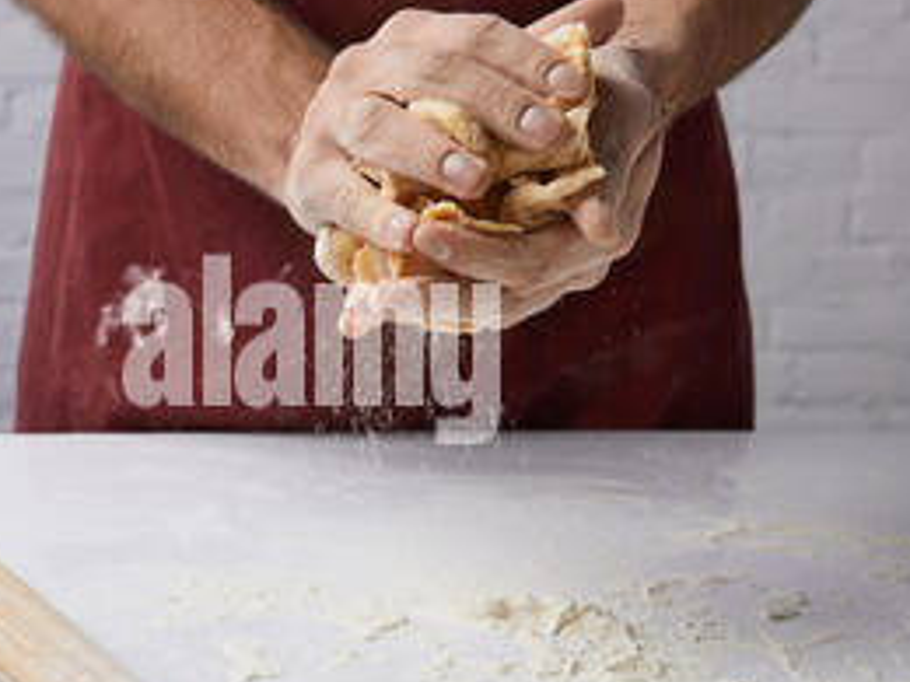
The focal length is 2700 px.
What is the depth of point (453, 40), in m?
1.25
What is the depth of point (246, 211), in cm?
153.7
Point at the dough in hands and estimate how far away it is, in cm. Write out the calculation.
Location: (509, 187)
Edges: (330, 278), (593, 110)
Size in the image = √((593 - 330)² + (278 - 110)²) = 312 px
True size ≈ 14.3 cm
Depth = focal length · true size / size in the image = 2700 · 14.3 / 312 = 123.8 cm
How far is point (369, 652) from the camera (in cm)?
118.6
